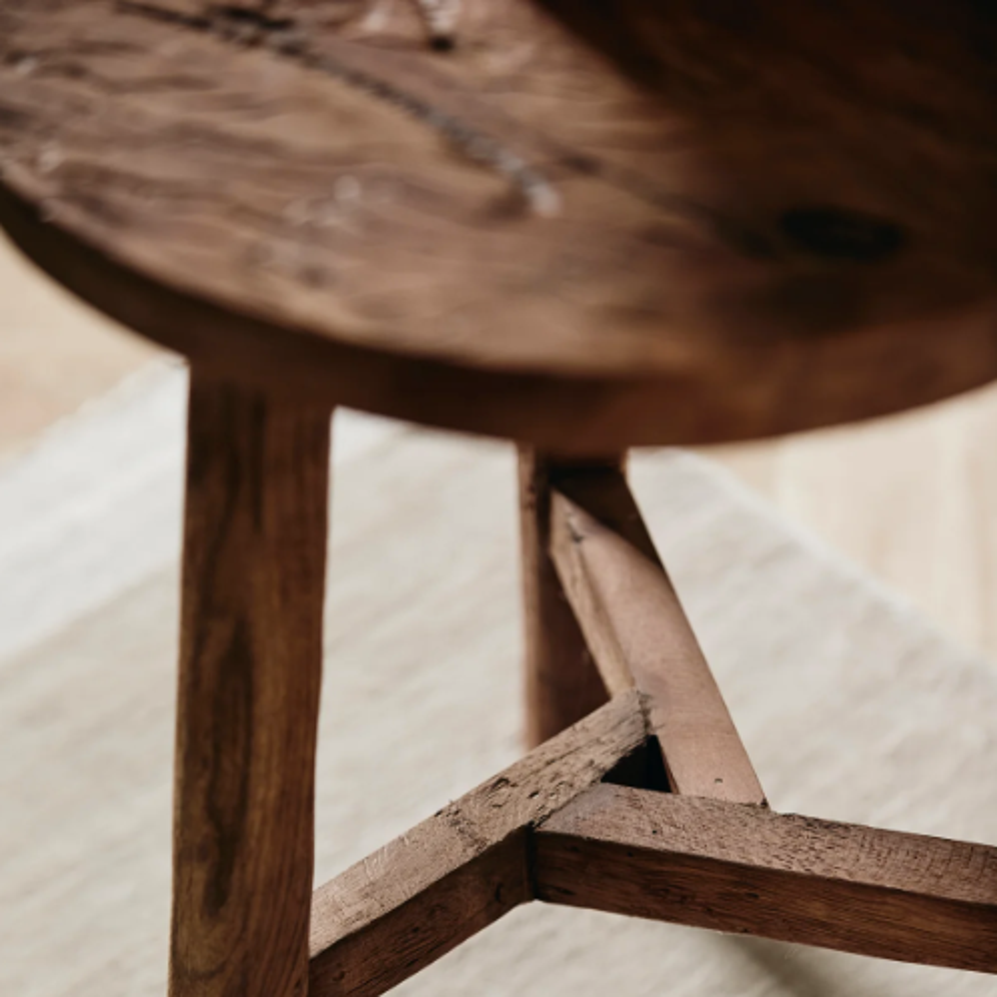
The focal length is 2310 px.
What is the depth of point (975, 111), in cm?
63.4
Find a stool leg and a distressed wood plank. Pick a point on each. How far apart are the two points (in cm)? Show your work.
Stool leg: at (551, 619), depth: about 92.2 cm
Distressed wood plank: at (643, 631), depth: about 84.6 cm
Difference across the image: about 3.2 cm
Depth difference = 92.2 - 84.6 = 7.6 cm
Total distance = sqrt(difference across the image^2 + depth difference^2) = sqrt(3.2^2 + 7.6^2) = 8.2 cm
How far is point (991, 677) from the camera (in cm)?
103.6
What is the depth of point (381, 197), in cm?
60.8
